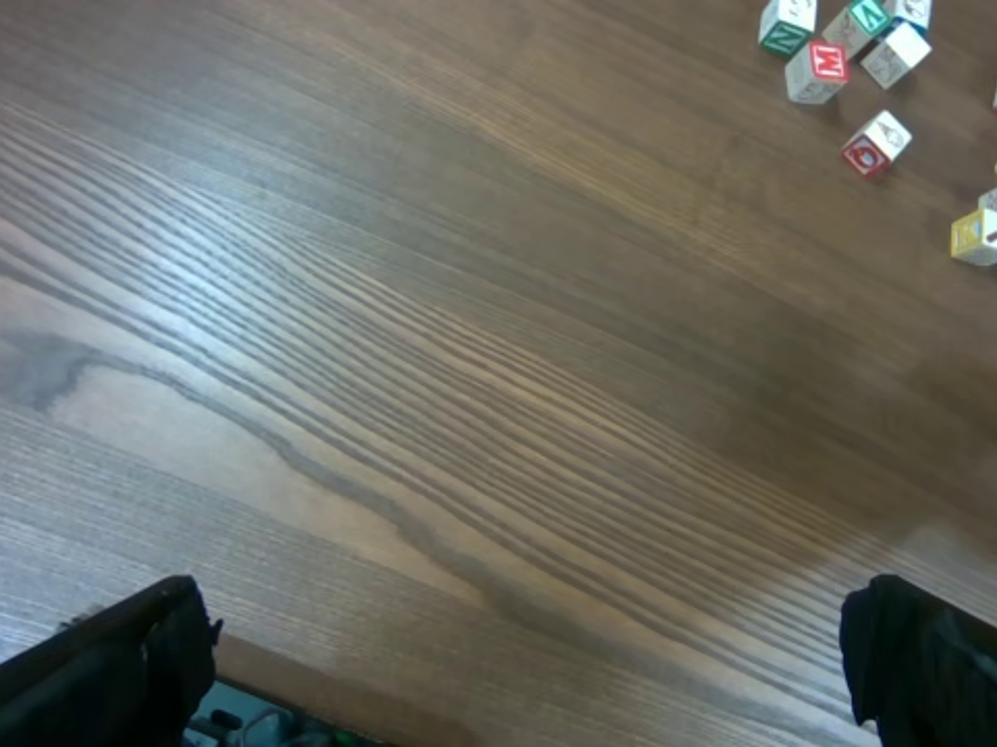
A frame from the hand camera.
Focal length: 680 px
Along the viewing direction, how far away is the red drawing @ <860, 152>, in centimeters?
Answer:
Estimated at 49.4 cm.
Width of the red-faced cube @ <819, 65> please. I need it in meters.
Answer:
0.043 m wide.
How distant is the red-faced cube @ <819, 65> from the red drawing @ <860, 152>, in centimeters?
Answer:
7.0 cm or so.
